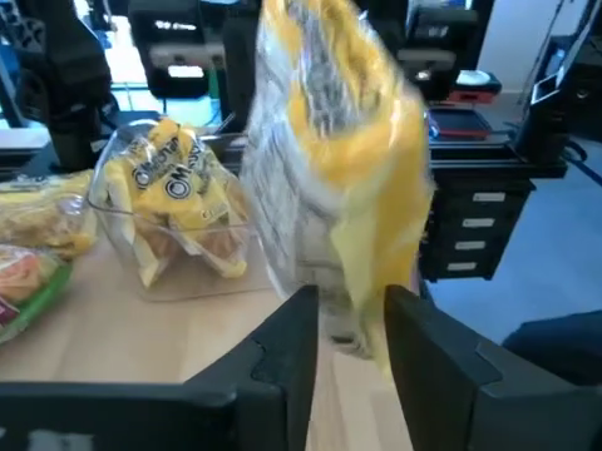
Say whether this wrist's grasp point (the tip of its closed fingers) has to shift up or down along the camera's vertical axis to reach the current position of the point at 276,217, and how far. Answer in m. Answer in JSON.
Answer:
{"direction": "up", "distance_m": 0.023}

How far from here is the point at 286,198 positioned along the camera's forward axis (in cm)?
11.0

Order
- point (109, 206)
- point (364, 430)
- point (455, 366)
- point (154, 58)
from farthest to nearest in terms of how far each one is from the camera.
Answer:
point (109, 206) > point (364, 430) > point (154, 58) > point (455, 366)

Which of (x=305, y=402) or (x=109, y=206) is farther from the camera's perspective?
(x=109, y=206)

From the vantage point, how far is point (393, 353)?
0.311 ft

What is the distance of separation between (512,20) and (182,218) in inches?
128.01

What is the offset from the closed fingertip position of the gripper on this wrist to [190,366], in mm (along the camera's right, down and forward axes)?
(-99, 89, 207)

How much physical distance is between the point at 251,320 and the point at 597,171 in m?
2.628

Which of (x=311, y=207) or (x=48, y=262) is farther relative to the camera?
(x=48, y=262)

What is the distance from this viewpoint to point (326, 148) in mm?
97

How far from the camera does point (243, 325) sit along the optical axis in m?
0.348

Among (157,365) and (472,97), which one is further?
(472,97)

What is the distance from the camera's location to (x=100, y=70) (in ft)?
1.530

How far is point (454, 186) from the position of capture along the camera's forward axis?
54.3cm

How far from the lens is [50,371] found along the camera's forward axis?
1.020 ft

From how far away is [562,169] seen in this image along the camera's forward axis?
21.43 inches

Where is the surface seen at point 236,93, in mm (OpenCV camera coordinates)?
(-35, -73, 225)

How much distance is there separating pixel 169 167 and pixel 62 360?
0.575ft

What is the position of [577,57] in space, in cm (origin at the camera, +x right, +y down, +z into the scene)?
(32.8, -20.0, 47.0)

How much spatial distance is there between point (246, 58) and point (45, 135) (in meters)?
0.496

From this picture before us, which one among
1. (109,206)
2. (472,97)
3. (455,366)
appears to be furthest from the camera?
(472,97)

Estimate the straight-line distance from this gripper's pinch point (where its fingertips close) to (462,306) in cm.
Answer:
146.7

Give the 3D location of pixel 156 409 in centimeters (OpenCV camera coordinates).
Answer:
(-1.3, 1.6, 3.5)

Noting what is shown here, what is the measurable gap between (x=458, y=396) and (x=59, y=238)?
0.422 metres

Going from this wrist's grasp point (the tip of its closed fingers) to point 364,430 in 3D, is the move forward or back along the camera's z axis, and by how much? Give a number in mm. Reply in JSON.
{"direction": "forward", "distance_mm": 169}

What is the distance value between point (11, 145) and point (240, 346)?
24.63 inches

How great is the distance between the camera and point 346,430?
277mm
